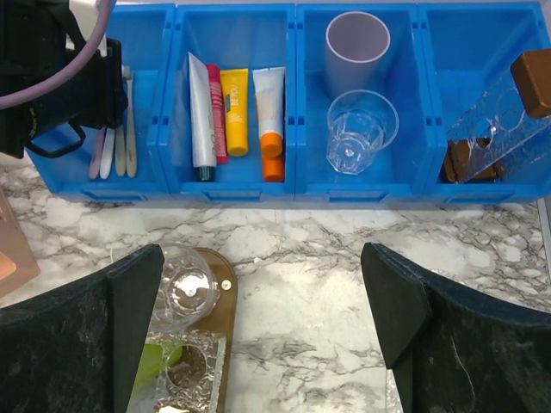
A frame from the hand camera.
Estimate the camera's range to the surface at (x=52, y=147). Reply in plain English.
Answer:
In camera coordinates, the surface at (x=52, y=147) has a depth of 401 mm.
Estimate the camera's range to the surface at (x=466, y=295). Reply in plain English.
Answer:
In camera coordinates, the surface at (x=466, y=295) has a depth of 86 mm.
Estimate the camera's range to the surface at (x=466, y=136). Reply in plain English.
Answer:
In camera coordinates, the surface at (x=466, y=136) has a depth of 413 mm.
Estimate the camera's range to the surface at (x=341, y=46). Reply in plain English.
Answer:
In camera coordinates, the surface at (x=341, y=46) has a depth of 445 mm.
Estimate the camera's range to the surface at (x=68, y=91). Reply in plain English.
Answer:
In camera coordinates, the surface at (x=68, y=91) has a depth of 317 mm.
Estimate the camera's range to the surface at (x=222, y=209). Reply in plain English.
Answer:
In camera coordinates, the surface at (x=222, y=209) has a depth of 463 mm.
